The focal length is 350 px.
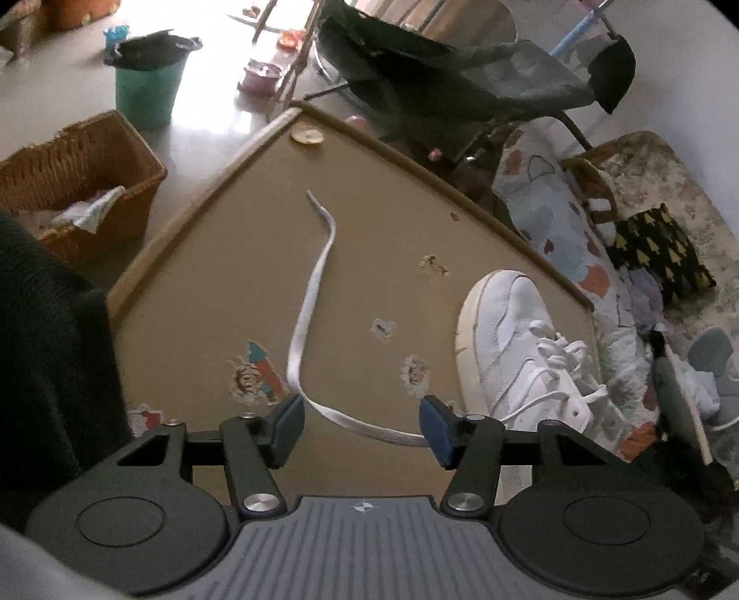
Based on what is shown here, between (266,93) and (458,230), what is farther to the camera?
(266,93)

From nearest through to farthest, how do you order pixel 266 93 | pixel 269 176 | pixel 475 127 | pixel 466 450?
pixel 466 450
pixel 269 176
pixel 266 93
pixel 475 127

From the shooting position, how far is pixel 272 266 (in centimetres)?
19.8

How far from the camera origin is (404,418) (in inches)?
7.56

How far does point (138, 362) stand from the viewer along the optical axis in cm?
13.5

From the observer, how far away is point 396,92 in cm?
69.6

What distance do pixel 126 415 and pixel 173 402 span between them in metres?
0.024

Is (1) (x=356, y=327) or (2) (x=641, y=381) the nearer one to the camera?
(1) (x=356, y=327)

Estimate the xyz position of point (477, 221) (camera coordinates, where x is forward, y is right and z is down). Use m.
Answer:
(0.354, 0.125, -0.108)

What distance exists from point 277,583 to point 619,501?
0.219ft

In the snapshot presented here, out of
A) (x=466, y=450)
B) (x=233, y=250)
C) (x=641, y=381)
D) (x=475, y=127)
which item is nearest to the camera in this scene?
(x=466, y=450)

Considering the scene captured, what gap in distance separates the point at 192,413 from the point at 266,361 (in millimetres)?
47

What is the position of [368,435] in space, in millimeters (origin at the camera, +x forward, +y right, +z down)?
(171, 3, 59)

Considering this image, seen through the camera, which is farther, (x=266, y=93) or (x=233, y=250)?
(x=266, y=93)

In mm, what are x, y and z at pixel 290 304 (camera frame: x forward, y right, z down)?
(192, -41, -9)

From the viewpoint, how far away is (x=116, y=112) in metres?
0.501

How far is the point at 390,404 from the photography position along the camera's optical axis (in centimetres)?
19.2

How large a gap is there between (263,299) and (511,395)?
15.7 cm

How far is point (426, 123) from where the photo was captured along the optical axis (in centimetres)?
81.0

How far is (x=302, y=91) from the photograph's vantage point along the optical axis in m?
1.198

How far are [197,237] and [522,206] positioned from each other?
1.072m

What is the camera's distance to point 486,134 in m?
1.198

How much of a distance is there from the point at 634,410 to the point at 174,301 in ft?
2.843
